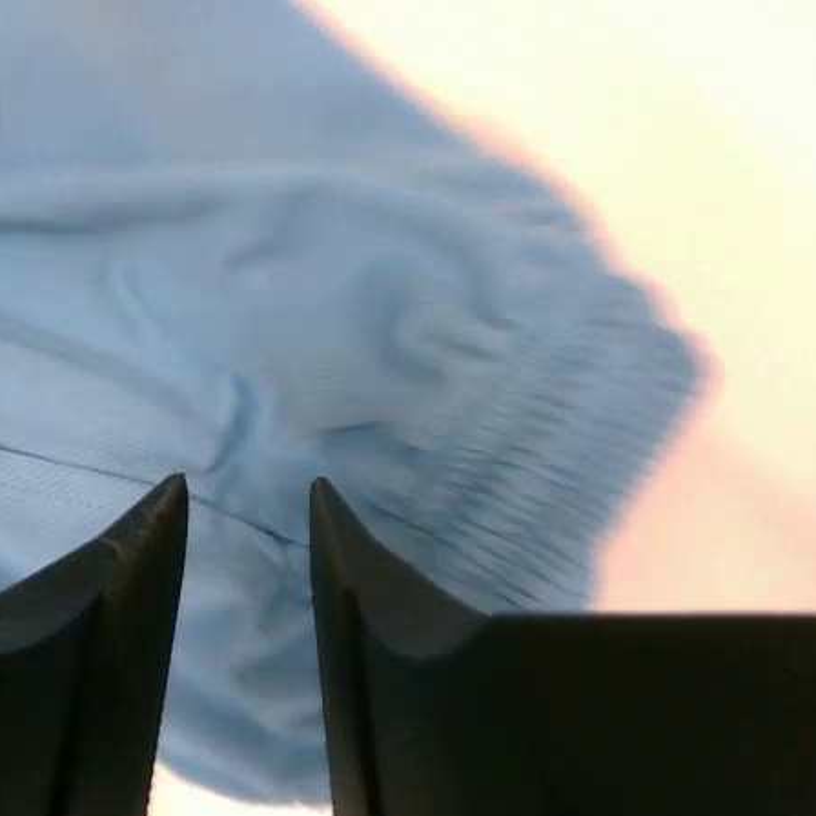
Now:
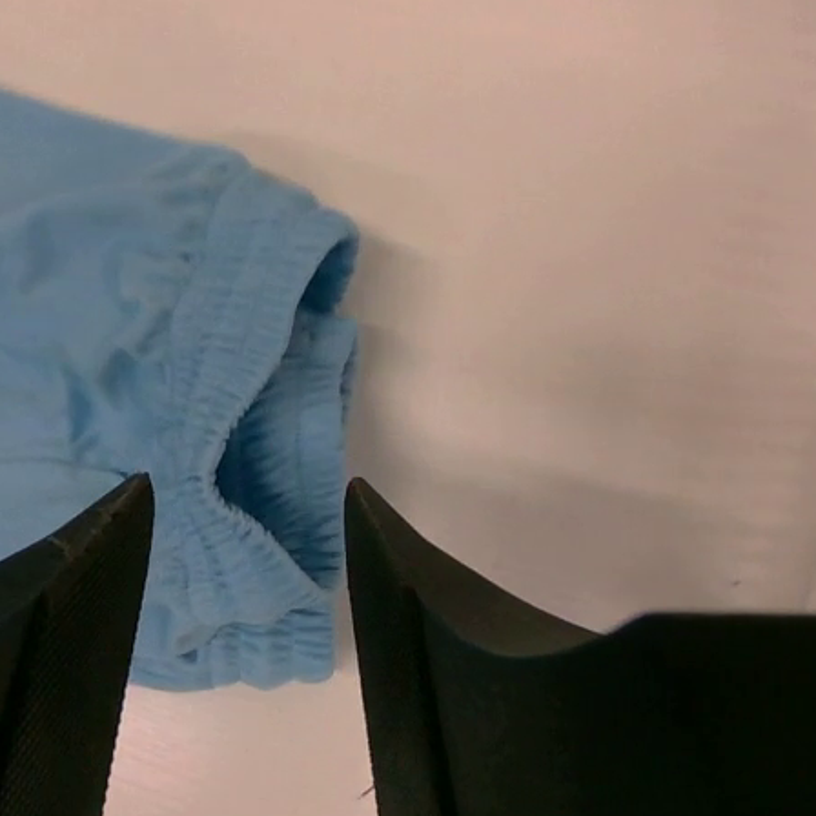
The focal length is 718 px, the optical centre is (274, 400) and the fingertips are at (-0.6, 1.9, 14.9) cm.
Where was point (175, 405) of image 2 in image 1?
[422, 507]
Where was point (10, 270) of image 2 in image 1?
[222, 232]
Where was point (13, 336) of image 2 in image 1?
[183, 314]
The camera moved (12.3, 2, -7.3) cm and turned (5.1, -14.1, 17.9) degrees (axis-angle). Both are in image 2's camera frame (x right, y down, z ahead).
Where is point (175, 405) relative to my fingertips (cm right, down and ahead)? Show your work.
Match in image 1: (422, 507)
Lens distortion: small
Without the rotation = (422, 507) rotated by (-5.1, 14.1, -17.9) degrees = (662, 500)
Parallax in x = 662 - 175 = 487 px
Pixels from centre = 662 - 274 = 388 px
Depth = (focal length * move right - pixels from centre * move ahead) / parallax = (718 * 12.3 - 388 * (-7.3)) / 487 = (8831.4 - (-2832.4)) / 487 = 11663.8 / 487 = 24.0 cm
Right of the camera = (x - centre x) * depth / focal length = (175 - 274) * 24.0 / 718 = -3.3 cm
Down from the camera = (y - centre y) * depth / focal length = (405 - 400) * 24.0 / 718 = 0.2 cm
From the fingertips = (right, down, depth) - fingertips = (-3.3, 0.2, 24.0) - (-0.6, 1.9, 14.9) = (-2.7, -1.7, 9.1) cm
Between the fingers? no
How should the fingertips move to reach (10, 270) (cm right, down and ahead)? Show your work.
Match in image 1: (222, 232)
Lens distortion: small
Without the rotation = (222, 232) rotated by (-5.1, 14.1, -17.9) degrees = (358, 293)
Parallax in x = 358 - 10 = 348 px
Pixels from centre = 358 - 274 = 84 px
Depth = (focal length * move right - pixels from centre * move ahead) / parallax = (718 * 12.3 - 84 * (-7.3)) / 348 = (8831.4 - (-613.2)) / 348 = 9444.6 / 348 = 27.1 cm
Right of the camera ≈ -10.1 cm
Down from the camera ≈ -5.0 cm
From the fingertips = (right, down, depth) - fingertips = (-10.1, -5.0, 27.1) - (-0.6, 1.9, 14.9) = (-9.5, -6.9, 12.2) cm
Between the fingers? no
